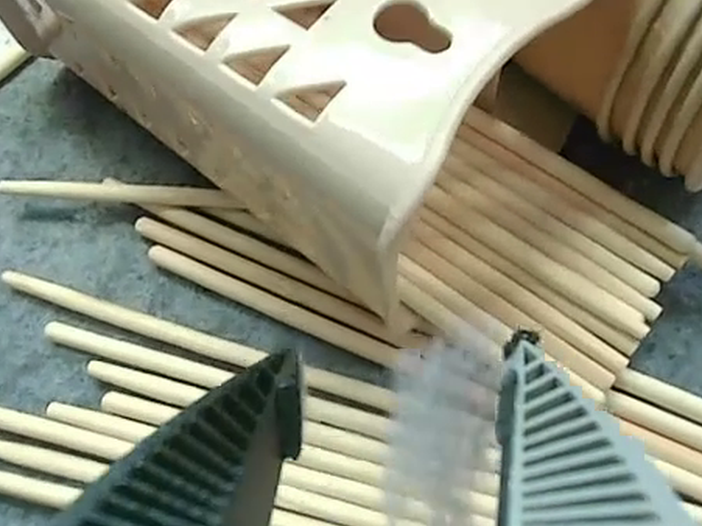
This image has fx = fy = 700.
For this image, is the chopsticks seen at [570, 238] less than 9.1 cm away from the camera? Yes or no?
no

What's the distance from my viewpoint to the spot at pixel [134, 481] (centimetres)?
9.6 cm

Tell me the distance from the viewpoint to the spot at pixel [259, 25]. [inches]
6.1 in

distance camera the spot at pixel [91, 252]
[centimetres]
22.3 cm

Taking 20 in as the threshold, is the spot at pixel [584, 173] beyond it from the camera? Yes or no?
no

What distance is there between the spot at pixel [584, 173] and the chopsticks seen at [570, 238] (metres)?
0.019 m

